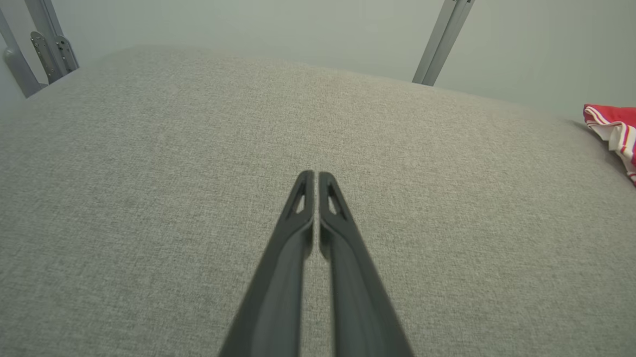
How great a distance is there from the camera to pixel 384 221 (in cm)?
20.0

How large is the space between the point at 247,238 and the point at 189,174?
0.07m

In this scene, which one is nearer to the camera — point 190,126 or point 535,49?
point 190,126

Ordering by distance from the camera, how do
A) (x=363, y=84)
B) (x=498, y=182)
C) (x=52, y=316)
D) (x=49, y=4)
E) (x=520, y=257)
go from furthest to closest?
(x=49, y=4) > (x=363, y=84) > (x=498, y=182) > (x=520, y=257) > (x=52, y=316)

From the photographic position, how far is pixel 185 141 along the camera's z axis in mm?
221

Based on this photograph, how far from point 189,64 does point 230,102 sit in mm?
115

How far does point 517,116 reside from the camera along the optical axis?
0.37 metres

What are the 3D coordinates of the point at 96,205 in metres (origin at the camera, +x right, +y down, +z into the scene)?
(-0.147, 0.018, 0.168)

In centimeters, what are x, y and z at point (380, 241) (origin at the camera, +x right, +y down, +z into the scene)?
(4.3, 4.3, 18.8)

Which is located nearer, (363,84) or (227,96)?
(227,96)

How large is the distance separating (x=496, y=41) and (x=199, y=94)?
0.70 metres

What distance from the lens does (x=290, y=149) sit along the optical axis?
9.24 inches

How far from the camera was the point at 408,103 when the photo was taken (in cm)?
33.9

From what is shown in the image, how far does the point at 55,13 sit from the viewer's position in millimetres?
531

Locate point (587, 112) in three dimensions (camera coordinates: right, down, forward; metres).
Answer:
(0.392, -0.096, 0.379)

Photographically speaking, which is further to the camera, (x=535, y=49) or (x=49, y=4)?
(x=535, y=49)

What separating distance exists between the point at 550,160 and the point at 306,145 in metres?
0.27

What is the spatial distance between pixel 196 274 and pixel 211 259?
1.2cm

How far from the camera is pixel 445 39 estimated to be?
62.6 centimetres

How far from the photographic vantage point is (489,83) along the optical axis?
2.309 feet

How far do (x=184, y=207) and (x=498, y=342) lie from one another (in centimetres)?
21.3

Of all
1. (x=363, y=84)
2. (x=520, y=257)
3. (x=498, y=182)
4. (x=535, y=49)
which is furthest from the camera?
(x=535, y=49)

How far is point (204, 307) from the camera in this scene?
144 millimetres
